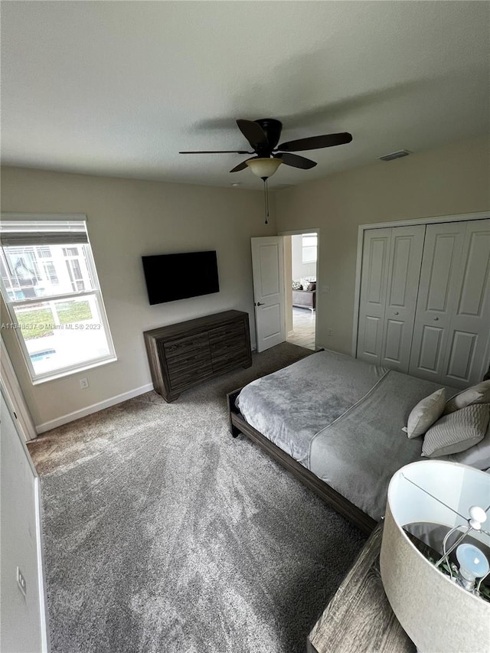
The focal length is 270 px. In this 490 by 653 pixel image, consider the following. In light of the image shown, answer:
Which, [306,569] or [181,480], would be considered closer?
[306,569]

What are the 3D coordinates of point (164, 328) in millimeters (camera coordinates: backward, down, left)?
(-3598, 31, 1077)

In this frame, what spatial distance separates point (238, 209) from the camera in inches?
164

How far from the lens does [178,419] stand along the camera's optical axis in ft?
10.0

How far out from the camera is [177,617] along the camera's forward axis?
1.41m

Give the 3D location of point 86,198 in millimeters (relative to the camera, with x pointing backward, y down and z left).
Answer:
(-2881, -1378, 1712)

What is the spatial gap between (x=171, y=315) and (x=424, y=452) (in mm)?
3133

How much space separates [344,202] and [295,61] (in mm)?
2616

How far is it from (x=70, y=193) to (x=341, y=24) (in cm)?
278

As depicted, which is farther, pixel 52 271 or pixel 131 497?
pixel 52 271

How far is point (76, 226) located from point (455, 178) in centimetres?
403

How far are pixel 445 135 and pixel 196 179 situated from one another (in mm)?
2614

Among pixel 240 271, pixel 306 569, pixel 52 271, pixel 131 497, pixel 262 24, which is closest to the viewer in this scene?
pixel 262 24

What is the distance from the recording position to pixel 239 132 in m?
2.08

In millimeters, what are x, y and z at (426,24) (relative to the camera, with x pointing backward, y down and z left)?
(-1154, -1303, -782)

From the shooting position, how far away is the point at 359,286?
12.4 ft

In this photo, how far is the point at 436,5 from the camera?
1.06m

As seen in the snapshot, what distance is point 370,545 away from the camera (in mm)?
1101

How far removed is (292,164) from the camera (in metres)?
1.98

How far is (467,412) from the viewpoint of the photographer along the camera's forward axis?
60.4 inches

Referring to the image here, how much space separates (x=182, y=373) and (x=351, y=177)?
3369 mm

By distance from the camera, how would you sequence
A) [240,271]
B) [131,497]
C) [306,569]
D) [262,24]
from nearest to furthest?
1. [262,24]
2. [306,569]
3. [131,497]
4. [240,271]

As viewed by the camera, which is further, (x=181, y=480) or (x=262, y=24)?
(x=181, y=480)
